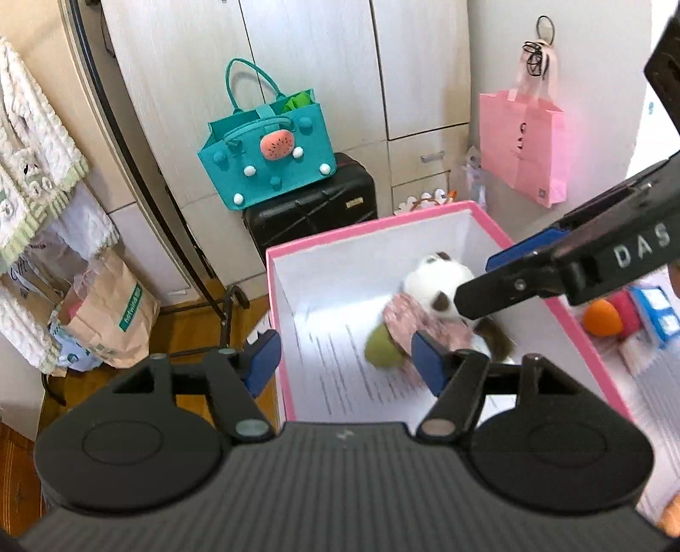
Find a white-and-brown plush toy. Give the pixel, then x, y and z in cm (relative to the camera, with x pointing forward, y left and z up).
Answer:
[433, 276], at (27.8, -8.0, -1.3)

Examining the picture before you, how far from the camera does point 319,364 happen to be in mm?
308

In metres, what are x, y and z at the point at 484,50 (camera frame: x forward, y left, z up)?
(0.799, -0.464, 0.698)

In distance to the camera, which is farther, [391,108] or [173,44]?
[391,108]

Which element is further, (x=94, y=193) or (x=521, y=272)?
(x=94, y=193)

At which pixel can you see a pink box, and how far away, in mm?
[332, 237], 279 mm

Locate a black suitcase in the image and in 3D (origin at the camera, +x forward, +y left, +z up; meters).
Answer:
(314,212), at (0.805, 0.074, 0.129)

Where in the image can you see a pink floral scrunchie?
(407, 314)

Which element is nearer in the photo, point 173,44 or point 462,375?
point 462,375

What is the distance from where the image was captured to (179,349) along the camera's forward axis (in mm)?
1089

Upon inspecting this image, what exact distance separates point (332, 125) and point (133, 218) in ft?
2.531

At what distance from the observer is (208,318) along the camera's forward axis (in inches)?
47.09

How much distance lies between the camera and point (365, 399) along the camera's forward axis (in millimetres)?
276

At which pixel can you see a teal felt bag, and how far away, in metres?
[267,156], 0.667 metres

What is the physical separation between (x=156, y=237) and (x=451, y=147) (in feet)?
3.787

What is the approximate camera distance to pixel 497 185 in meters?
0.999

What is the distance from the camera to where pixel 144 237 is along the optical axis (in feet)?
3.332

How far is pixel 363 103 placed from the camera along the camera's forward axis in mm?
880

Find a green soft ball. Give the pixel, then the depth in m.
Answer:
(380, 350), 0.281 m

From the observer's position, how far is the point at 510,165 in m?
0.803

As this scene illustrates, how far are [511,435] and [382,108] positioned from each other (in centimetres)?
100.4

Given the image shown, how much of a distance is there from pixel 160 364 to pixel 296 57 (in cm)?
87.4

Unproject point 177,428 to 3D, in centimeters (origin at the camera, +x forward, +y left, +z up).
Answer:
(5.3, 3.5, -3.5)
